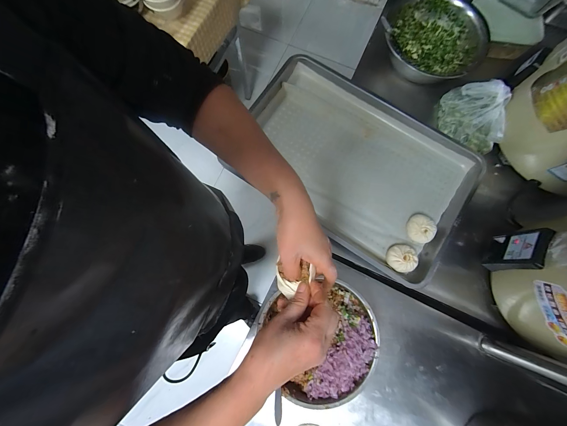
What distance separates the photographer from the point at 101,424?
0.213 m

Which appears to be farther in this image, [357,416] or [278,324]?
[357,416]

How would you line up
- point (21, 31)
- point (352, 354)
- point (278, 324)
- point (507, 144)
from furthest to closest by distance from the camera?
point (507, 144) > point (352, 354) > point (278, 324) > point (21, 31)

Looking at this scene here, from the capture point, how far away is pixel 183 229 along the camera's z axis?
250 mm

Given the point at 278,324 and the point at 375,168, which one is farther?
the point at 375,168

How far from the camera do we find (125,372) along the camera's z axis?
0.217 m

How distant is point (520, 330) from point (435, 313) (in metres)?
0.159

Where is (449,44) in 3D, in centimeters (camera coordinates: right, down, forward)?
(48.1, -48.8, 71.5)

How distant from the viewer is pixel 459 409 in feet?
1.811

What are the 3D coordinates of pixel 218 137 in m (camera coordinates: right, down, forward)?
(-0.084, -0.098, 0.319)

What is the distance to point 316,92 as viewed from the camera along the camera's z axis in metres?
0.693

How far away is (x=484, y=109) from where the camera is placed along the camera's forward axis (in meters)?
0.635

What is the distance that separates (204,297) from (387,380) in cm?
47.9

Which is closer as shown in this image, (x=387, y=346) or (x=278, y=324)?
(x=278, y=324)

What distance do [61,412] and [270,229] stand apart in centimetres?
117.4

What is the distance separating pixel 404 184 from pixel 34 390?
72.4cm

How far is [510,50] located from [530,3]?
0.146m

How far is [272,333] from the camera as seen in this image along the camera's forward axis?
0.280 meters

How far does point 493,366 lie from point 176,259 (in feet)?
2.436

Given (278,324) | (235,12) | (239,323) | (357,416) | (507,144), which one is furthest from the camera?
(239,323)

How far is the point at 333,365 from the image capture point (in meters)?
0.470

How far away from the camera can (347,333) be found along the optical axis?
49.2cm

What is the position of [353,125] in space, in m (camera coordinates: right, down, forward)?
(0.193, -0.241, 0.680)
